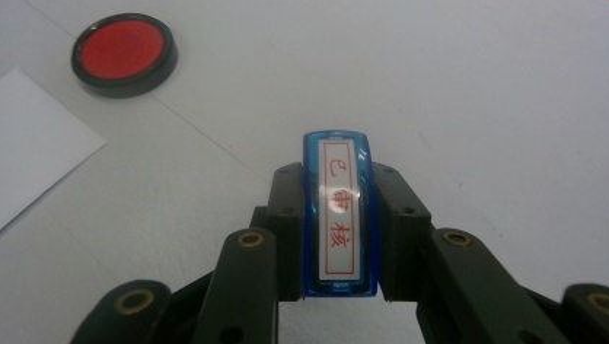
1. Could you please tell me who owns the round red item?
Sorry, the photo can't tell me that.
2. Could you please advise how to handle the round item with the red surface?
Hold it by its dark rim, avoiding the red surface.
3. Out of the spot at pixel <388, 13> and the spot at pixel <16, 168>, which one is the farther away?
Comparing the spot at pixel <388, 13> with the spot at pixel <16, 168>, the object at greater depth is the spot at pixel <388, 13>.
4. What is the direct line distance between the blue stamp at pixel <340, 212> and the spot at pixel <500, 32>?
The 3D distance between the blue stamp at pixel <340, 212> and the spot at pixel <500, 32> comes to 0.251 m.
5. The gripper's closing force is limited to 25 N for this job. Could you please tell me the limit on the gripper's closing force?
25 N
6. Need to know how much deeper the spot at pixel <206, 75> is than the spot at pixel <88, 212>.
The depth offset of the spot at pixel <206, 75> relative to the spot at pixel <88, 212> is 0.043 m.
7. Depth-wise, the spot at pixel <477, 261> or the blue stamp at pixel <340, 212>: which comes first?
Of the spot at pixel <477, 261> and the blue stamp at pixel <340, 212>, nearest the camera position is the spot at pixel <477, 261>.
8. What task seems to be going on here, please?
Possibly picking up a stamp to mark paper.
